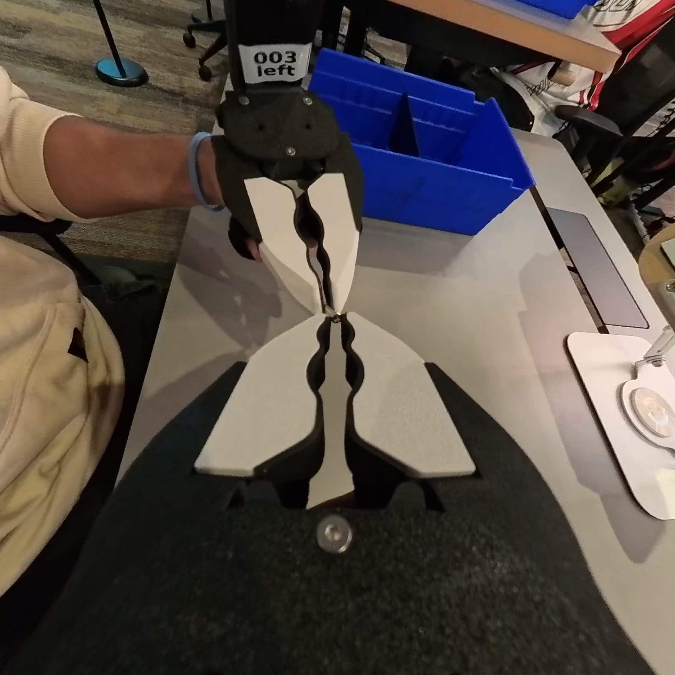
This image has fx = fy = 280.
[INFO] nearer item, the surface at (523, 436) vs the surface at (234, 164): the surface at (234, 164)
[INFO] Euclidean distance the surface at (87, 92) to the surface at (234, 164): 210.4 cm
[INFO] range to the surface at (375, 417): 7.6 cm
